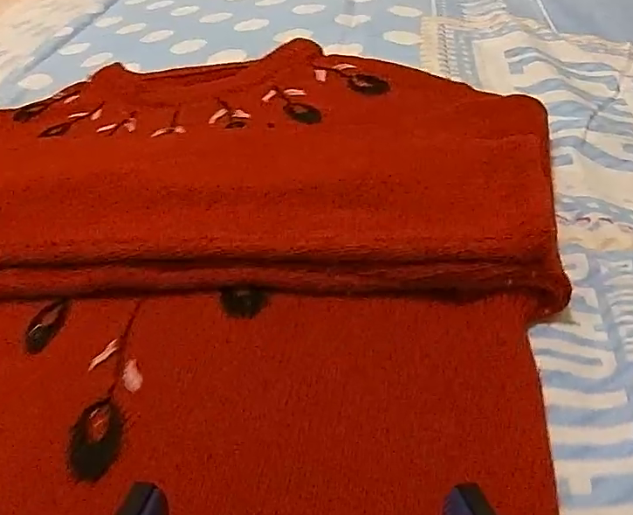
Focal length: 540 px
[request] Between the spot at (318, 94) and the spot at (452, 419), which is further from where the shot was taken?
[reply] spot at (318, 94)
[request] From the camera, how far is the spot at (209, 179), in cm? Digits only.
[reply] 24.0
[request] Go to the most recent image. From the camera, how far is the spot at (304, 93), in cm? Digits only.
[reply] 32.6
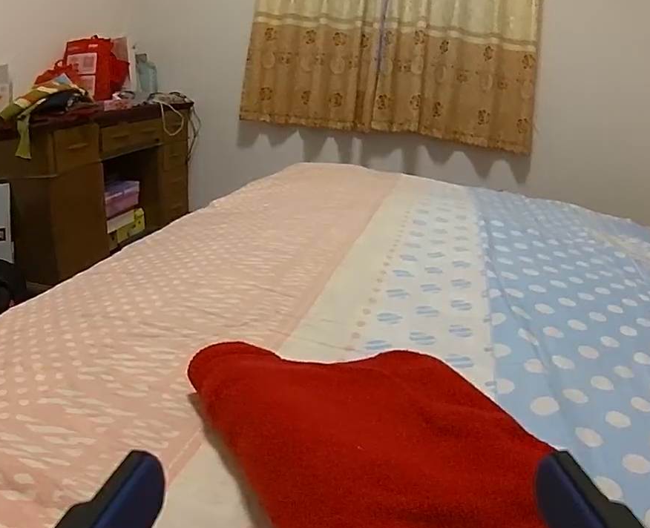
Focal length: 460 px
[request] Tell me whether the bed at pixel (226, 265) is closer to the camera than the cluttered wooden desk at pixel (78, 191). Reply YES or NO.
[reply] YES
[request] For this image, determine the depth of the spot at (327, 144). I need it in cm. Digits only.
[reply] 237.4
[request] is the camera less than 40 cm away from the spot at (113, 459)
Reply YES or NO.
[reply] YES
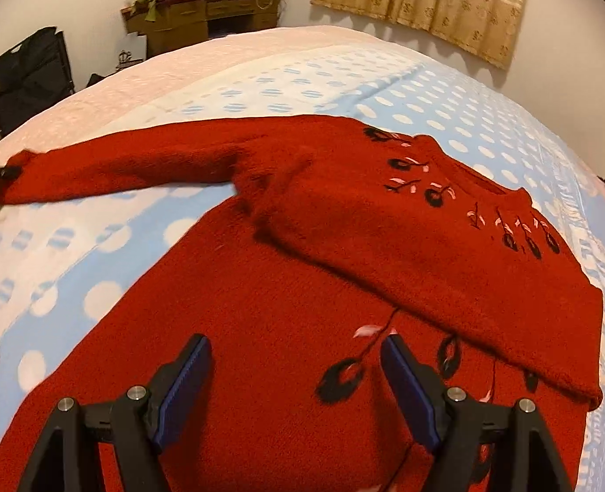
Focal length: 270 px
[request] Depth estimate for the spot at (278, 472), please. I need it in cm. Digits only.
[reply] 8.4
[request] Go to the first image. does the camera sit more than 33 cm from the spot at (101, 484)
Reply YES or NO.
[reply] NO
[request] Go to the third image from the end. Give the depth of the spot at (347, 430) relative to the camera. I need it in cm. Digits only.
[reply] 14.9
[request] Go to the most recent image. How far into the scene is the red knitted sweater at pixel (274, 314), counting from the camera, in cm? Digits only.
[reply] 13.5
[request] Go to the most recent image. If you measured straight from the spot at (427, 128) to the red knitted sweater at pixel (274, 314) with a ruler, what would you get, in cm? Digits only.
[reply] 34.4
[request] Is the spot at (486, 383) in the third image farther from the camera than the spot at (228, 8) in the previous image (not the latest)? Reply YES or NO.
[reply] NO
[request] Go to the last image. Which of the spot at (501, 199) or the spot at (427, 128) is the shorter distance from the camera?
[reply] spot at (501, 199)
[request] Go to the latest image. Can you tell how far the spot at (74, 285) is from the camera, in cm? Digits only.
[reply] 13.2
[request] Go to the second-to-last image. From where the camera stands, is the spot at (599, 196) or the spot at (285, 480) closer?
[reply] spot at (285, 480)
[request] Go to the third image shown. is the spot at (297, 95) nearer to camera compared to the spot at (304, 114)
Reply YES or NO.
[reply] NO
